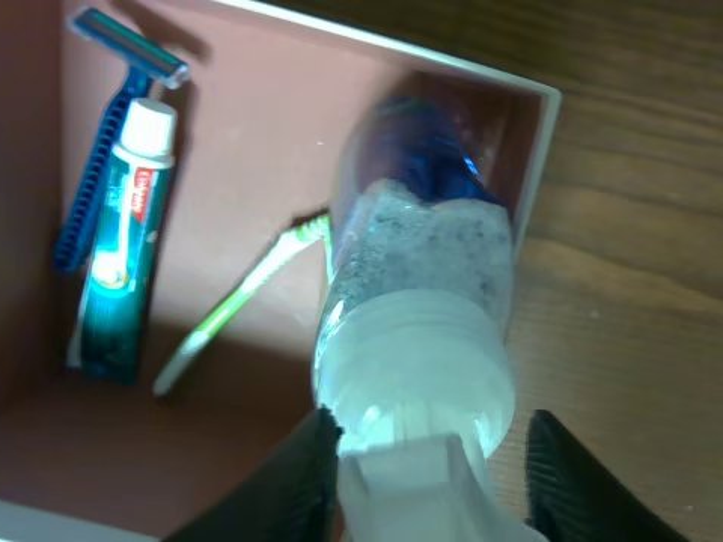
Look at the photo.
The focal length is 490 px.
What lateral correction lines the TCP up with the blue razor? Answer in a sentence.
It's 10.3 cm left.
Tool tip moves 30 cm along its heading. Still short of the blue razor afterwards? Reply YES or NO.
NO.
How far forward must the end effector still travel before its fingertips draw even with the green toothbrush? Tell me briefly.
12.8 cm along the approach axis.
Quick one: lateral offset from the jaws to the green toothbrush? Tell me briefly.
Roughly 5.2 cm left for the green toothbrush.
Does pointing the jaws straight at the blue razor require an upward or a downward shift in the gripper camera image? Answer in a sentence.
The gripper should go up.
